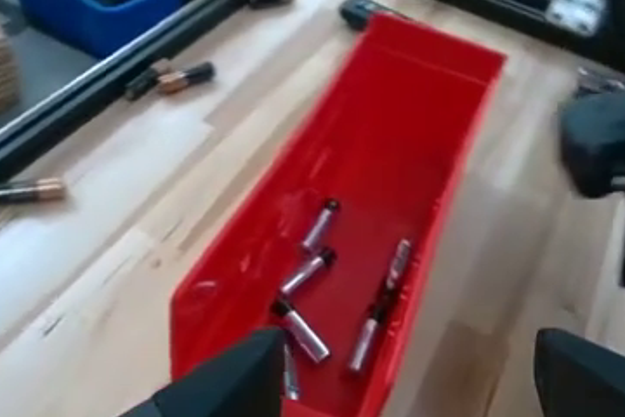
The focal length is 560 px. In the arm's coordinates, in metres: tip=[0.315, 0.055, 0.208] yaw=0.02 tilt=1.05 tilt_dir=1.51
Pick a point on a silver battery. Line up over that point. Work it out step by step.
Silver battery: at (311, 244)
Spot straight below the gripper: below the picture
Gap right in the picture ≈ -0.023 m
Gap up in the picture ≈ 0.199 m
Picture right, in the arm's axes = (cos(yaw), sin(yaw)) = (cos(0.02), sin(0.02)) = (1.000, 0.020)
Picture up, in the arm's axes = (-sin(yaw), cos(yaw)) = (-0.020, 1.000)
Move = gap right × picture right + gap up × picture up = -0.023 × (1.000, 0.020) + 0.199 × (-0.020, 1.000) = (-0.027, 0.199) m
Target = tip + move = (0.315, 0.055) + (-0.027, 0.199) = (0.288, 0.254) m
Distance to move = √((-0.027)² + 0.199²) = 0.201 m
Lined up to begin with (within 0.02 m)? 0.201 ≥ 0.02, so no
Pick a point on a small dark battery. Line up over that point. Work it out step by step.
Small dark battery: at (25, 191)
Spot straight below the gripper: below the picture
Gap right in the picture ≈ -0.220 m
Gap up in the picture ≈ 0.221 m
Picture right, in the arm's axes = (cos(yaw), sin(yaw)) = (cos(0.02), sin(0.02)) = (1.000, 0.020)
Picture up, in the arm's axes = (-sin(yaw), cos(yaw)) = (-0.020, 1.000)
Move = gap right × picture right + gap up × picture up = -0.220 × (1.000, 0.020) + 0.221 × (-0.020, 1.000) = (-0.224, 0.217) m
Target = tip + move = (0.315, 0.055) + (-0.224, 0.217) = (0.091, 0.272) m
Distance to move = √((-0.224)² + 0.217²) = 0.312 m
Lined up to begin with (within 0.02 m)? 0.312 ≥ 0.02, so no
